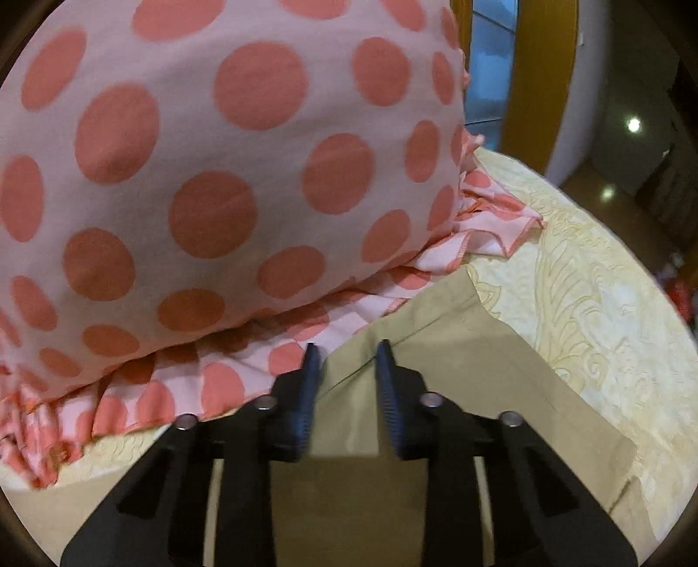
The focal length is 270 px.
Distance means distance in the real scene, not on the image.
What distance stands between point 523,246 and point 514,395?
10.9cm

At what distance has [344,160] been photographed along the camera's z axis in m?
0.09

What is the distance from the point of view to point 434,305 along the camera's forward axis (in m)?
0.13

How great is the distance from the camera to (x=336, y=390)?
10.7cm

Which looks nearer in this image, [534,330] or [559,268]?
[534,330]

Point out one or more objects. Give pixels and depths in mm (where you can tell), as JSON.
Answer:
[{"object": "polka-dot pillow", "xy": [218, 174], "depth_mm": 67}, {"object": "cream patterned bedsheet", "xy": [610, 326]}, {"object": "pants", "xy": [457, 393], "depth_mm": 104}]

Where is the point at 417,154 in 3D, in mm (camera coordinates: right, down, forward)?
(29, -55, 102)

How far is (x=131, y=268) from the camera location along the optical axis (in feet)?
0.22

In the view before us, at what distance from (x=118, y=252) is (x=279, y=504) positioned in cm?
10.8

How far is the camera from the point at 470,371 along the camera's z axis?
10.9cm

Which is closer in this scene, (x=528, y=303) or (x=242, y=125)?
(x=242, y=125)

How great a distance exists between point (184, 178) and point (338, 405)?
9.9 centimetres

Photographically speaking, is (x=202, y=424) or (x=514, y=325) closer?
(x=202, y=424)

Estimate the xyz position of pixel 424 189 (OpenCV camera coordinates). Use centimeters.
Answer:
(3.5, -4.3, 11.4)

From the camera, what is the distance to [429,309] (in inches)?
5.09

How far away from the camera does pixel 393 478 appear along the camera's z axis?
85 mm

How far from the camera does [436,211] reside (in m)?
0.13

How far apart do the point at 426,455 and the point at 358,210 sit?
88 millimetres
